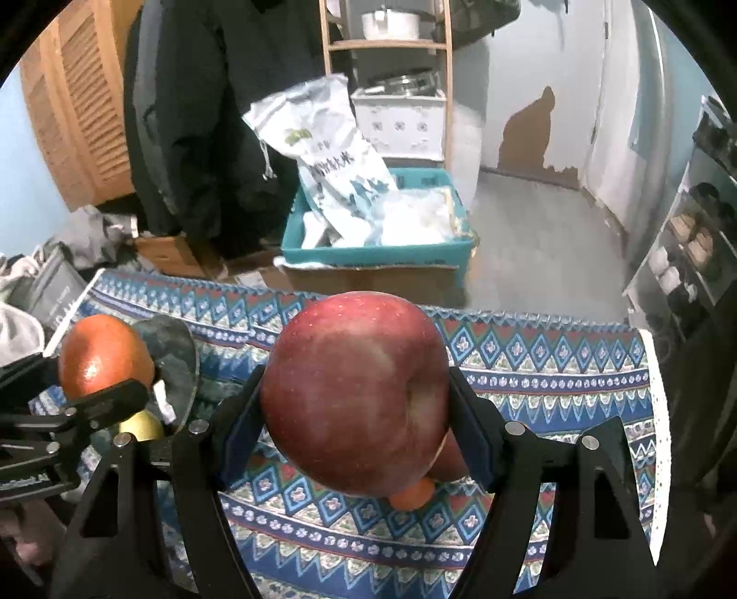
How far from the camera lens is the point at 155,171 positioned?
501 millimetres

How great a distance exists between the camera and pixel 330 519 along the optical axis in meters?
0.219

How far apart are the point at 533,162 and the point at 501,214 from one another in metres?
0.551

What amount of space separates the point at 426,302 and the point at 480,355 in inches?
11.34

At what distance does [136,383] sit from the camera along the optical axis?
0.355 ft

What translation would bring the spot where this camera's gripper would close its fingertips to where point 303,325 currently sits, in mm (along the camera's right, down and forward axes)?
(-18, -28, -39)

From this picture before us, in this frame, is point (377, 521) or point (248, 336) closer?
point (377, 521)

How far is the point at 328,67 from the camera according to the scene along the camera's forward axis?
0.503m

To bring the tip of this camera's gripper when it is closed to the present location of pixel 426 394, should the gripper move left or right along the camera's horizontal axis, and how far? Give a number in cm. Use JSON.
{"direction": "right", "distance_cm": 2.1}

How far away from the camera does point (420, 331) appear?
8.6 centimetres

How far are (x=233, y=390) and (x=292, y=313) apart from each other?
12.4cm

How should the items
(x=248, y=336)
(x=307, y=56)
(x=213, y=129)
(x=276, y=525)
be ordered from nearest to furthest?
(x=276, y=525), (x=248, y=336), (x=213, y=129), (x=307, y=56)

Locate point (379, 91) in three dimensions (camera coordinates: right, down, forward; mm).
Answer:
(60, -540, 600)

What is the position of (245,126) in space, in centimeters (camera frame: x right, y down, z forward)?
(-23.2, -35.9, 48.6)

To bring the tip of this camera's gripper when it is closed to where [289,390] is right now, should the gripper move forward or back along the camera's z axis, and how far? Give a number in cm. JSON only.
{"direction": "back", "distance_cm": 5.0}

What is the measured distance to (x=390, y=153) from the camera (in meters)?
0.637

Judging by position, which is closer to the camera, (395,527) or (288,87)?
(395,527)

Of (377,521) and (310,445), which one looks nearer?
(310,445)

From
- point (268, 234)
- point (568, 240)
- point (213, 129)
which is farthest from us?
point (568, 240)

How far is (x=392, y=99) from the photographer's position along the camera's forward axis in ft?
1.717

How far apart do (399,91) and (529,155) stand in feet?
3.511

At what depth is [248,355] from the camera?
31.9 centimetres

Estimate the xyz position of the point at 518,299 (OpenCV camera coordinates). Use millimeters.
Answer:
(521, 4, 807)

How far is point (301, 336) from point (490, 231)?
111.9 centimetres

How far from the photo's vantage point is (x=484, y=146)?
1251mm

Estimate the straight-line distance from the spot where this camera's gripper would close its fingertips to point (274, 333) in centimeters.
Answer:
23.5

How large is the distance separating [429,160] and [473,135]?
15.46 inches
